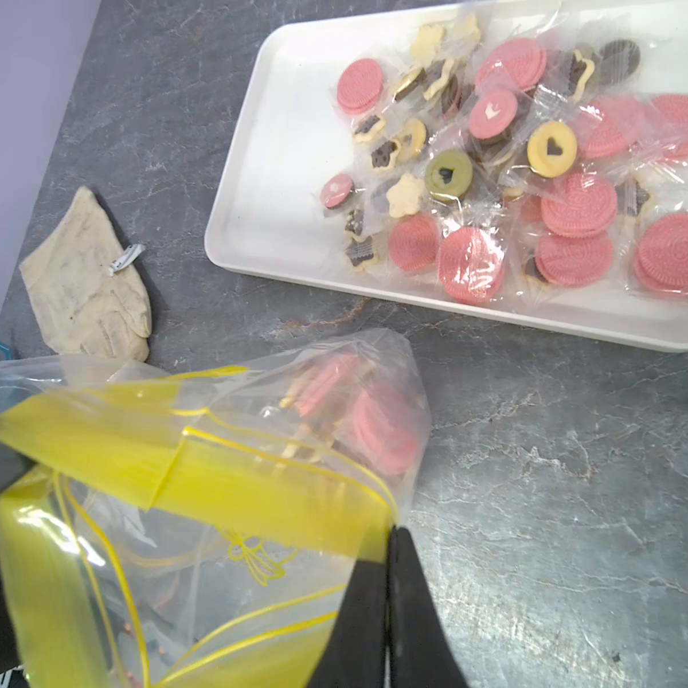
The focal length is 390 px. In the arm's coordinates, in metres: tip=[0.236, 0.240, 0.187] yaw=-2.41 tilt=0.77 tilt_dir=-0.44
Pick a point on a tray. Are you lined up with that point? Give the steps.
Tray: at (270, 196)
Spot straight below the gripper: (385, 554)
Offset right in the image ≈ -0.177 m
Offset up in the image ≈ 0.225 m
Image right, in the arm's axes = (cos(yaw), sin(yaw)) = (cos(-2.41), sin(-2.41)) = (-0.744, -0.668)
Image up, in the arm's axes = (-sin(yaw), cos(yaw)) = (0.668, -0.744)
Move = offset right × image right + offset up × image up = -0.177 × (-0.744, -0.668) + 0.225 × (0.668, -0.744) = (0.282, -0.049) m
Target = tip + move = (0.236, 0.240) + (0.282, -0.049) = (0.518, 0.191) m
Distance to move = √(0.282² + (-0.049)²) = 0.286 m
Lined up (within 0.02 m)? 0.286 ≥ 0.02, so no
